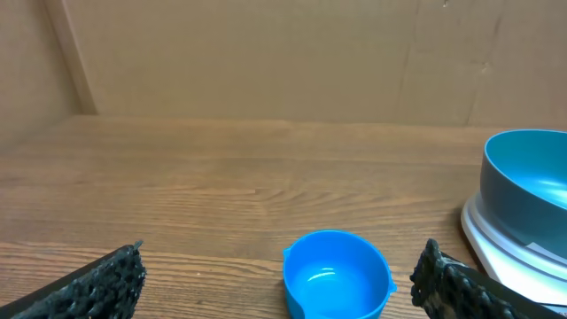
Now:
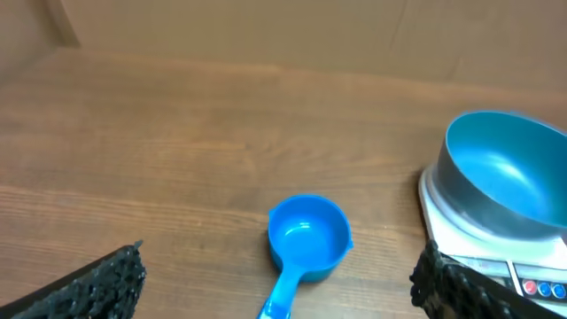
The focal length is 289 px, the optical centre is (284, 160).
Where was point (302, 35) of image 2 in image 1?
[310, 89]
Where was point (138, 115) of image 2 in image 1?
[142, 166]
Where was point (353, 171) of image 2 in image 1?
[379, 211]
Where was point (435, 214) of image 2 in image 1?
[492, 251]
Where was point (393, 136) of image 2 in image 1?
[418, 175]
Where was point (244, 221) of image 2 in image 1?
[254, 270]
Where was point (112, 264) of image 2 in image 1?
on the gripper
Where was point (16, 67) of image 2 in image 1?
[31, 132]
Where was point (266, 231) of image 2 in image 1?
[281, 280]
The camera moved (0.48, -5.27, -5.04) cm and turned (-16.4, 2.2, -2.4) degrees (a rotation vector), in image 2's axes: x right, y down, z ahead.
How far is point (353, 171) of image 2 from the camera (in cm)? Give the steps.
Match in image 1: (379, 211)
Lens distortion: small
With the camera's turn undone = (379, 211) rotated by (16.4, -2.2, 2.4) degrees = (365, 131)
Shift in y = 131 - 171 = -40 px
Pixels from centre = 131 - 160 = -29 px
Depth = (focal length * move down - pixels from centre * move ahead) / shift = (289 * (-5.27) - (-29) * (-5.04)) / (-40) = (-1523.03 - 146.16) / (-40) = -1669.19 / (-40) = 41.7 cm
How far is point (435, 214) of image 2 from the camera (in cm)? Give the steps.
Match in image 1: (492, 251)
Lens distortion: small
With the camera's turn undone = (492, 251) rotated by (16.4, -2.2, 2.4) degrees = (464, 172)
Shift in y = 172 - 214 = -42 px
Pixels from centre = 172 - 160 = 12 px
Depth = (focal length * move down - pixels from centre * move ahead) / shift = (289 * (-5.27) - 12 * (-5.04)) / (-42) = (-1523.03 - (-60.48)) / (-42) = -1462.55 / (-42) = 34.8 cm
